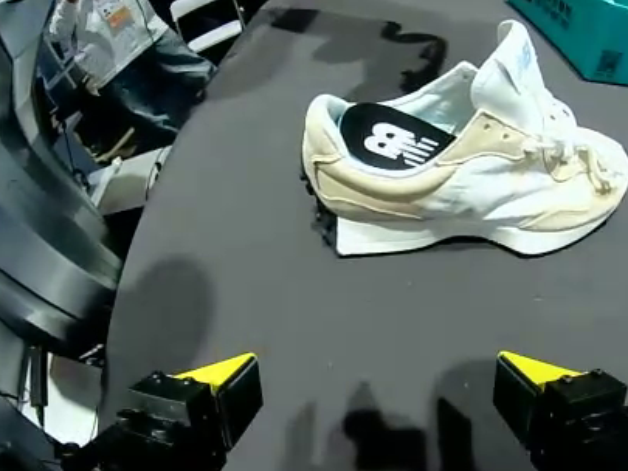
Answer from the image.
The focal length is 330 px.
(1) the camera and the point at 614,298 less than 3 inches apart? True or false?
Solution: False
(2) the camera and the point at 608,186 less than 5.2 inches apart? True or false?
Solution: False
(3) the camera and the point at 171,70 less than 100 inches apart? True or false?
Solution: True
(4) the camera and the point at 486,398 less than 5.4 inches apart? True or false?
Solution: False
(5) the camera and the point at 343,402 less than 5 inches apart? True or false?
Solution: False
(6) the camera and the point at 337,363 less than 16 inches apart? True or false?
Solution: True
